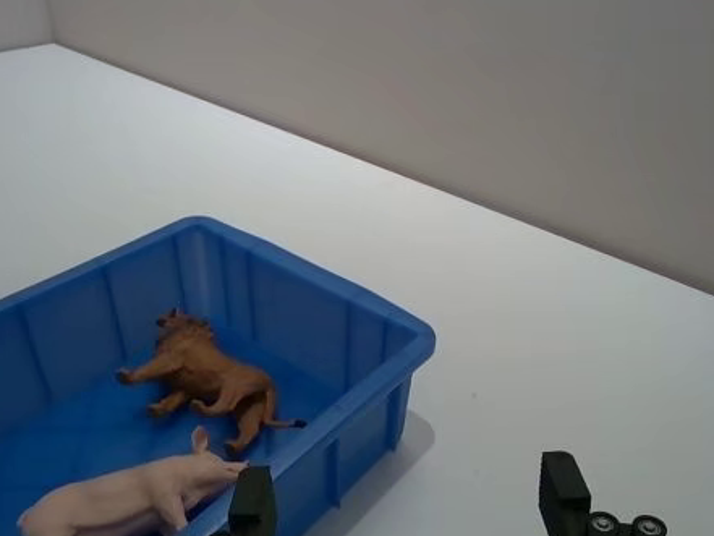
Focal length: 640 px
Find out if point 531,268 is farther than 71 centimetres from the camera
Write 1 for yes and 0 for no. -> 0
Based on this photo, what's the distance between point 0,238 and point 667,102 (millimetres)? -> 505 millimetres.
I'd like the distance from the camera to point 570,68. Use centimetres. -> 49.2 centimetres.
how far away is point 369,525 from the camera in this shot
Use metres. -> 0.298 metres.
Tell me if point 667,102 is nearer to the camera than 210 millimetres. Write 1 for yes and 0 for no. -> 0
